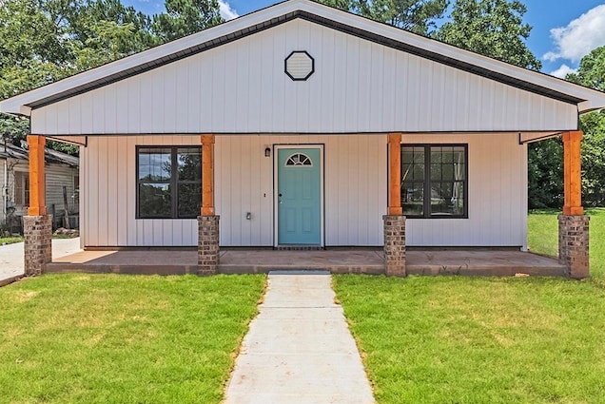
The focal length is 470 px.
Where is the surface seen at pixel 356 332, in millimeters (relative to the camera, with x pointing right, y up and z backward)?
(536, -1300, -4723)

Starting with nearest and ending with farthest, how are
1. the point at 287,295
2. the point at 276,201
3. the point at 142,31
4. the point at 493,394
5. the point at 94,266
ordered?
the point at 493,394 < the point at 287,295 < the point at 94,266 < the point at 276,201 < the point at 142,31

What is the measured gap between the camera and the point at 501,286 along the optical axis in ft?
21.7

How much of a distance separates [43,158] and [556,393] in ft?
25.2

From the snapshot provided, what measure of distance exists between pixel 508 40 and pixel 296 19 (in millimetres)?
20182

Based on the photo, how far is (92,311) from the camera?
5.34 meters

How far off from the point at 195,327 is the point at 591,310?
4434mm

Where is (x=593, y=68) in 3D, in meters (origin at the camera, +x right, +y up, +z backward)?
(19.83, 9.09, -32.31)

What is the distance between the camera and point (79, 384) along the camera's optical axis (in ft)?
11.3

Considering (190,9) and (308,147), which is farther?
(190,9)

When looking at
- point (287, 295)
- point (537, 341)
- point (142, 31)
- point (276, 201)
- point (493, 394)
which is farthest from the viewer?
point (142, 31)

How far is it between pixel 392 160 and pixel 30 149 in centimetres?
569

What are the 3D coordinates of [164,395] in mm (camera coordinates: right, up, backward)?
(-943, -1323, -3226)

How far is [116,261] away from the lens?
7.93 metres

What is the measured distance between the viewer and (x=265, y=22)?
7297mm

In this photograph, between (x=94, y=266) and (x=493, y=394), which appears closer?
(x=493, y=394)

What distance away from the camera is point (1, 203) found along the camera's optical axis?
1483 cm

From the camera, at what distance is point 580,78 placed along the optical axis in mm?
32407

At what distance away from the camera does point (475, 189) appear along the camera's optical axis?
9.43 meters

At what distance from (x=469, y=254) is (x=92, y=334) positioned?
666cm

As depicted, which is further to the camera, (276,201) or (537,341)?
(276,201)

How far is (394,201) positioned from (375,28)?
104 inches

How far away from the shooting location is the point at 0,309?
546cm
